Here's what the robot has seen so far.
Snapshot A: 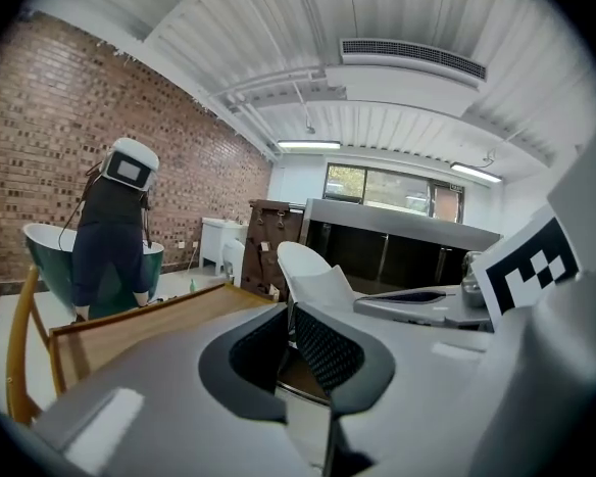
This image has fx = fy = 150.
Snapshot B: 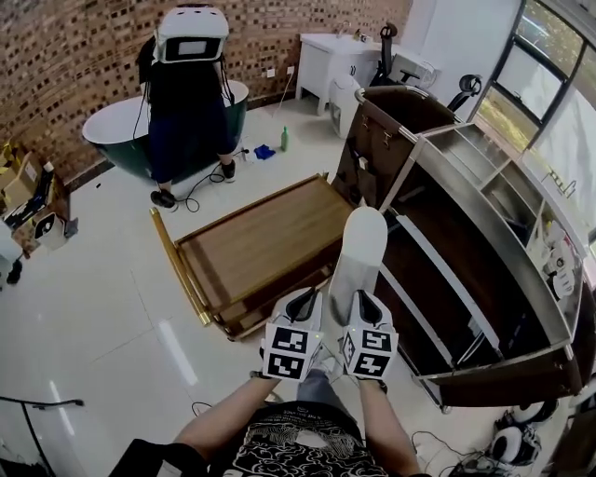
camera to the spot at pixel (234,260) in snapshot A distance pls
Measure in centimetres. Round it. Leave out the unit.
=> 185
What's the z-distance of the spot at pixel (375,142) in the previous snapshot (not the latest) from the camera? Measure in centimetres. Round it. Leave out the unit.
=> 273
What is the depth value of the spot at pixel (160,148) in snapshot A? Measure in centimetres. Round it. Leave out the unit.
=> 126
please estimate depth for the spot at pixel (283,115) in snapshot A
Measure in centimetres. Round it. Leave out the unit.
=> 232
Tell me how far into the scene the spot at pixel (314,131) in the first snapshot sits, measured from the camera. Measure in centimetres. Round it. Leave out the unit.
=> 223
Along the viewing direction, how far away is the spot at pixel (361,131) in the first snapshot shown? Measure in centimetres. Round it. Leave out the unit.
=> 246
